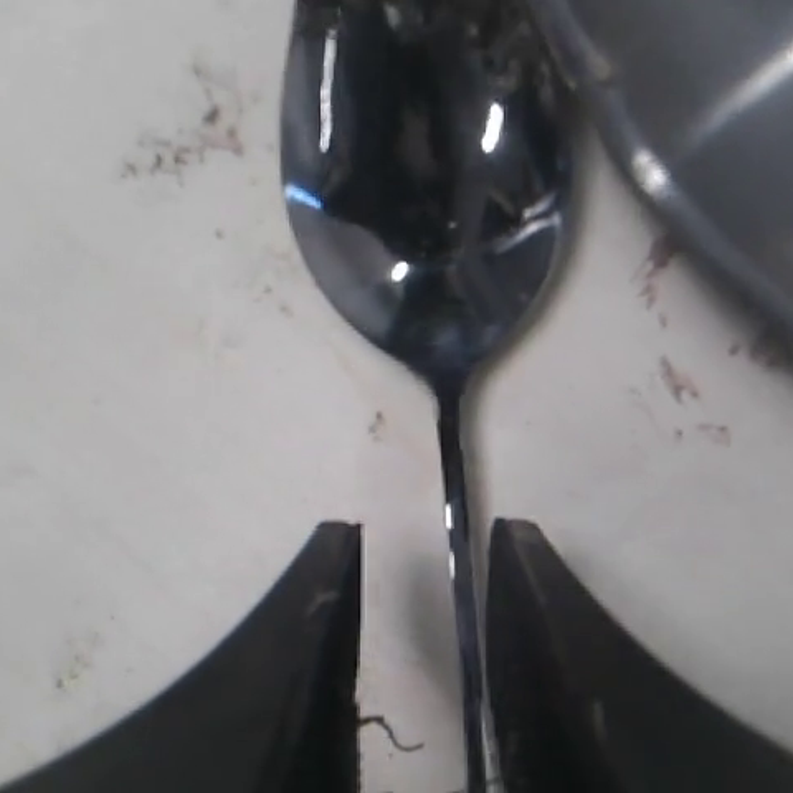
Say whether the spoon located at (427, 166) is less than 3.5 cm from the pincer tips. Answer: no
